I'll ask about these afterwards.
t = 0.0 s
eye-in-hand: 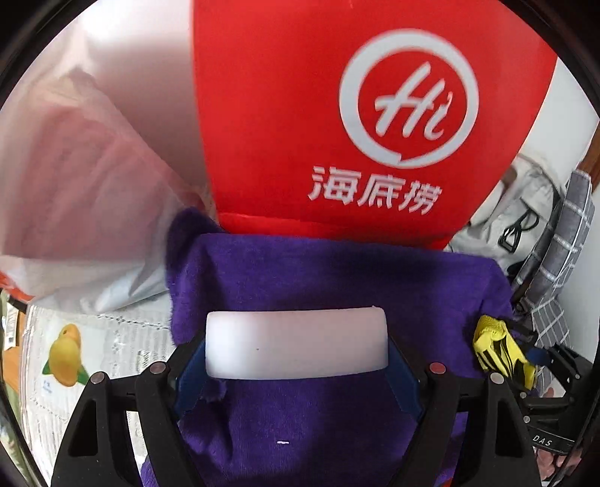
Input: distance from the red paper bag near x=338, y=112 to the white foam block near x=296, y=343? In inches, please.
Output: About 4.3 inches.
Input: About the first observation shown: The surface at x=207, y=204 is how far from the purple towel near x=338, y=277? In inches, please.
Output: ~4.8 inches
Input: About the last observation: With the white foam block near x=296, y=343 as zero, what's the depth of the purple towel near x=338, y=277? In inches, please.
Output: Around 3.8 inches deeper.
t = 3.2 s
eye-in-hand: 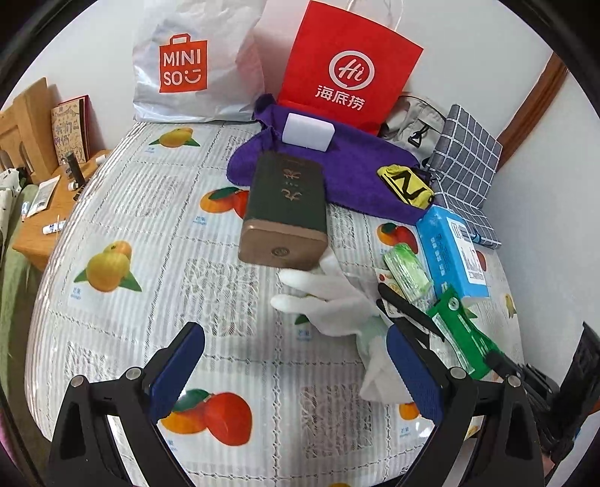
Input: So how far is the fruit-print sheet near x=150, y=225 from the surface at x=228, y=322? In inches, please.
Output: They're about 5.8 inches apart.
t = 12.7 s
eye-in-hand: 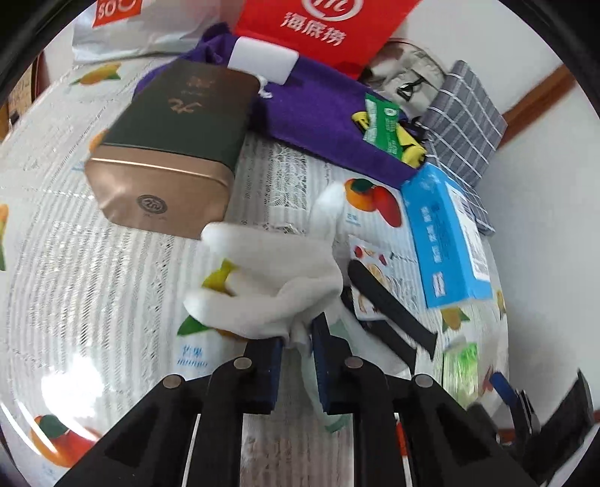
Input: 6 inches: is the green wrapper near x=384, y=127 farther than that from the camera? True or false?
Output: True.
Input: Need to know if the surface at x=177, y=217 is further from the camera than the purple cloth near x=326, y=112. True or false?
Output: False.
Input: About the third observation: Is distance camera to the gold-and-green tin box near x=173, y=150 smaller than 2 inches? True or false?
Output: False.
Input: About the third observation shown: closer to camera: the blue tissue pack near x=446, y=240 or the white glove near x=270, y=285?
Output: The white glove is closest.
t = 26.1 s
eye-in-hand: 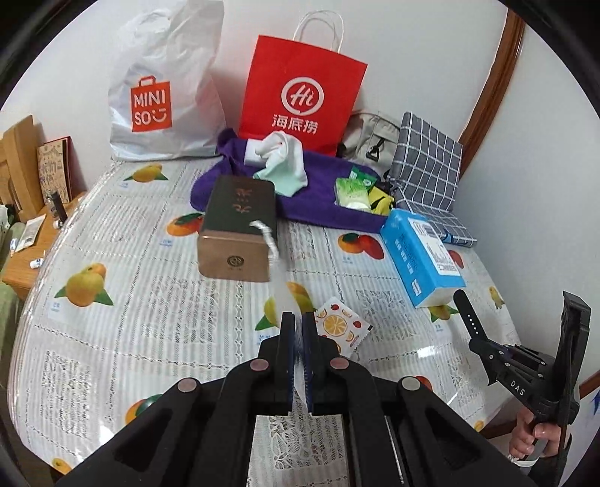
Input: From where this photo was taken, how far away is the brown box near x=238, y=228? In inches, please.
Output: Its depth is about 8.6 inches.
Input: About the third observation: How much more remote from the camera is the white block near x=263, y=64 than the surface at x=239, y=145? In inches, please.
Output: Around 4.1 inches deeper.
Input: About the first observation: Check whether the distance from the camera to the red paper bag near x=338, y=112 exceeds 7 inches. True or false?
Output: False.
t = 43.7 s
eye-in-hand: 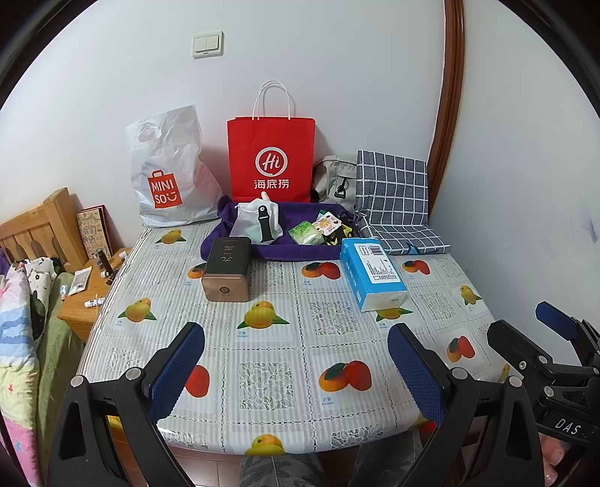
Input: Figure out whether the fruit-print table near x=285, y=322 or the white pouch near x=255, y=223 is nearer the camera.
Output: The fruit-print table is nearer the lens.
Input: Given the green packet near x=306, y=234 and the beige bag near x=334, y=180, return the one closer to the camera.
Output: It's the green packet.
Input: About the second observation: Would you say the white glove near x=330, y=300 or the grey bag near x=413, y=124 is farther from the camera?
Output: I'd go with the grey bag.
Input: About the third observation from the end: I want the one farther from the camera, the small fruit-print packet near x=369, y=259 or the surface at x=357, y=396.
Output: That's the small fruit-print packet near x=369, y=259.
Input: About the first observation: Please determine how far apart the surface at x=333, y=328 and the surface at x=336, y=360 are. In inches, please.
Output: It comes to 0.5 inches.
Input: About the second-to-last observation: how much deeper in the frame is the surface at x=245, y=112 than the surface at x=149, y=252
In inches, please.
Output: Just about 6.0 inches.
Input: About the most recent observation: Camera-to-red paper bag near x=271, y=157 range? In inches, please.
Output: Somewhere near 22.2 inches.
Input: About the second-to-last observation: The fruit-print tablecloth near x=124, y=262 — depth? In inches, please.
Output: Roughly 8.7 inches from the viewpoint.
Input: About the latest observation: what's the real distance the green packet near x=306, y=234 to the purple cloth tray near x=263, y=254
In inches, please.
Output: approx 4.4 inches
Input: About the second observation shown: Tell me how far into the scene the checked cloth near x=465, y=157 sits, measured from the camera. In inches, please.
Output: That's 15.2 inches.
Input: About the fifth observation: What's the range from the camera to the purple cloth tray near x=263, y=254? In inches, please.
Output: Maybe 19.3 inches.
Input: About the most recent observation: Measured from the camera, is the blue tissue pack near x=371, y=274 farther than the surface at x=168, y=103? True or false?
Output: False.
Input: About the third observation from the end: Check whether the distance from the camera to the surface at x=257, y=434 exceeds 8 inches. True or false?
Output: False.
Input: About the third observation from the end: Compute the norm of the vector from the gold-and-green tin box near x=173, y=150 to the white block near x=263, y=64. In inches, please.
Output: Approximately 9.1 inches.
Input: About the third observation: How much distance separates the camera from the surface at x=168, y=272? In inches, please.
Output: Roughly 4.9 inches.
